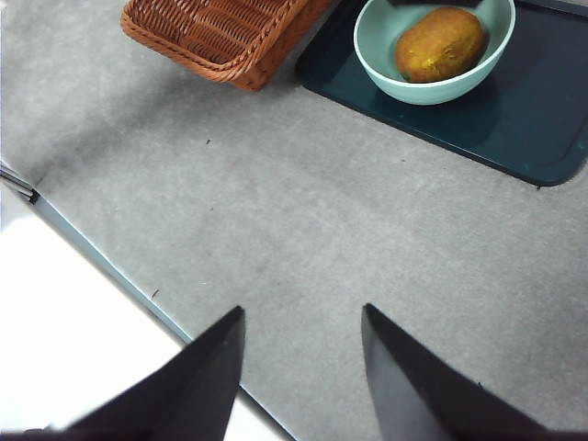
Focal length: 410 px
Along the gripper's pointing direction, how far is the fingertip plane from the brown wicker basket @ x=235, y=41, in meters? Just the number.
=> 0.386
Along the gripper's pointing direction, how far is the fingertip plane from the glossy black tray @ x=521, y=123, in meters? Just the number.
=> 0.230
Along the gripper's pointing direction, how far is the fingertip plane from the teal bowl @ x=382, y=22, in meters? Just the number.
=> 0.297
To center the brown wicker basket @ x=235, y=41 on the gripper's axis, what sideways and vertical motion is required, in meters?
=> left 0.071 and up 0.089
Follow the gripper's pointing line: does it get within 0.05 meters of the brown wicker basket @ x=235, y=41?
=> no
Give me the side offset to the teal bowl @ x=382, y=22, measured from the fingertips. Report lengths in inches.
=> right 2.8
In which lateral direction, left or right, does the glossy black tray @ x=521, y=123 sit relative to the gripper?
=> right
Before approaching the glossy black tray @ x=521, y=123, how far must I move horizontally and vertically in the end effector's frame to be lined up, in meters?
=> right 0.174 and up 0.024
